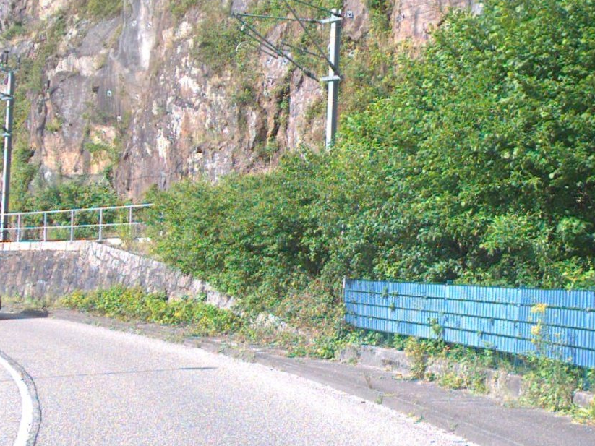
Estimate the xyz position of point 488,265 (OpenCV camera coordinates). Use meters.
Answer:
(3.10, 0.66, 18.84)

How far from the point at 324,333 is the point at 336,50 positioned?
17337 millimetres

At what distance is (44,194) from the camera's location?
179 feet

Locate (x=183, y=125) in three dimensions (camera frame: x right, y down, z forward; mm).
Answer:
(-4591, -3768, 47762)

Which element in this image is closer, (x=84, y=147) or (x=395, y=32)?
(x=395, y=32)

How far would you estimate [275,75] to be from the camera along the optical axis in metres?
44.3

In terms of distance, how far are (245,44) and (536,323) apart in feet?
110

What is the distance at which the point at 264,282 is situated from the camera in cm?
2696

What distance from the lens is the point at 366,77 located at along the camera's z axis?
4079 centimetres

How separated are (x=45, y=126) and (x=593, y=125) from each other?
4503 centimetres

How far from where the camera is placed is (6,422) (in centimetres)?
1339

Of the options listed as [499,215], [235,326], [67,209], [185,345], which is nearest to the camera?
[499,215]

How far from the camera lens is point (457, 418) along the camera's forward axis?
12129mm

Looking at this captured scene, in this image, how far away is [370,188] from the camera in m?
20.7

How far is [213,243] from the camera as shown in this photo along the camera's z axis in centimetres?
2966

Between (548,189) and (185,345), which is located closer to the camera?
(548,189)

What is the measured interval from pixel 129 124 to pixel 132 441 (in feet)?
137

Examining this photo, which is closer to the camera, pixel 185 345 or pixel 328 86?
pixel 185 345

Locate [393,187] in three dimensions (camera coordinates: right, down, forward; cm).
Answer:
(165, -57, 2002)

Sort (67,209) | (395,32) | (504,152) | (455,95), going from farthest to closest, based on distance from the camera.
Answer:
(67,209), (395,32), (455,95), (504,152)

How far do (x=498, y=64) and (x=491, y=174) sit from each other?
1800 millimetres

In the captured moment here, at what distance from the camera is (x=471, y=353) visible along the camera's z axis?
1610cm

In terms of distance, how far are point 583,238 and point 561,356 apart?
4.30 metres
